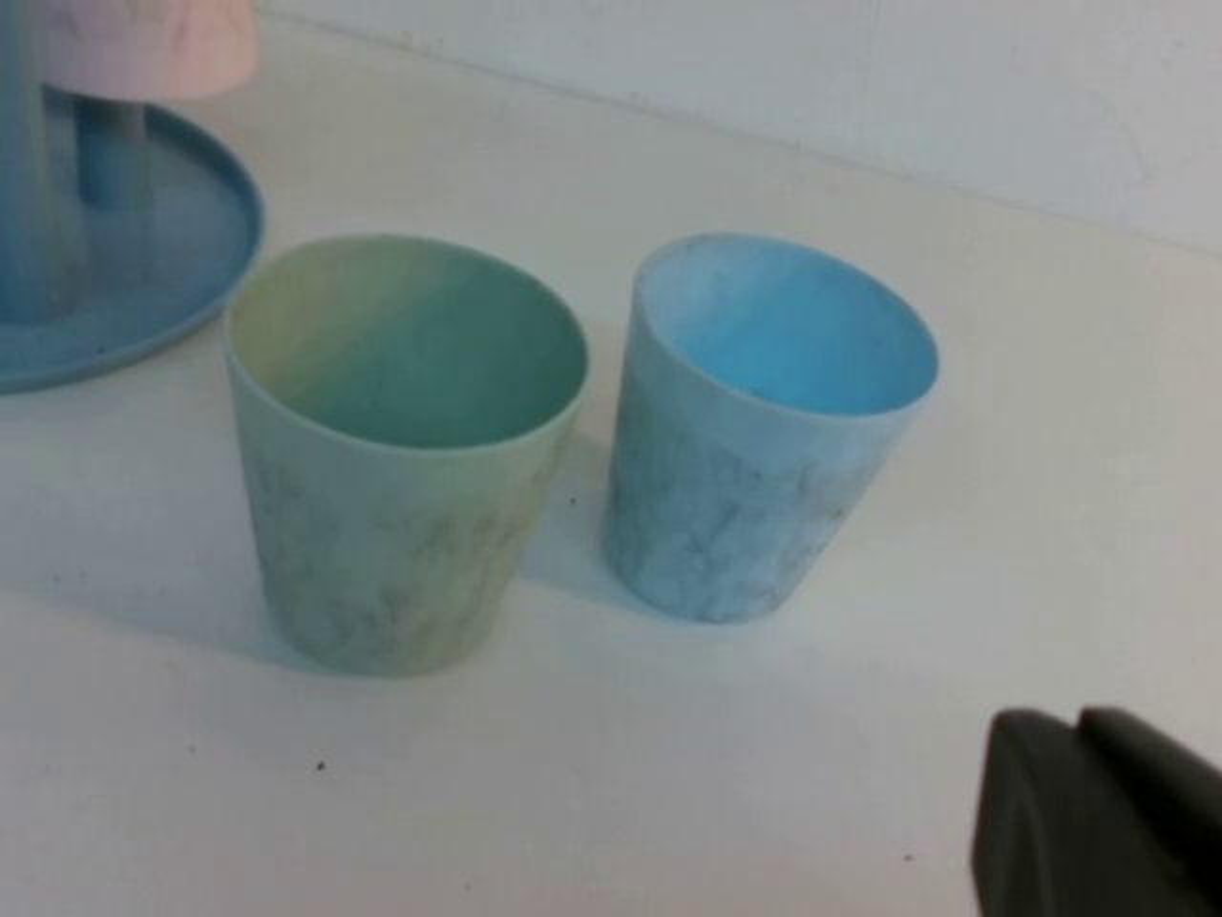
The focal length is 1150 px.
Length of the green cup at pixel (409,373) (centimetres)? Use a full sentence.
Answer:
Measured along its longest side, the green cup at pixel (409,373) is about 10.6 cm.
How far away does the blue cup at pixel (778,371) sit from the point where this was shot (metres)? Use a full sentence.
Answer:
The distance between the lens and the blue cup at pixel (778,371) is 0.332 m.
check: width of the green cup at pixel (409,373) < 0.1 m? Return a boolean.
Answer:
true
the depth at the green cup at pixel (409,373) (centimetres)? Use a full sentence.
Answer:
Along the camera's viewing axis, the green cup at pixel (409,373) is 29.0 cm out.
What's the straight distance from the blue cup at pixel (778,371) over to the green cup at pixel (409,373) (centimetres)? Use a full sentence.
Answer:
Measured in 3D, the distance from the blue cup at pixel (778,371) to the green cup at pixel (409,373) is 10.7 cm.
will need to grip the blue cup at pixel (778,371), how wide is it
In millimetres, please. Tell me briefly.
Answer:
The blue cup at pixel (778,371) measures 68 mm across.
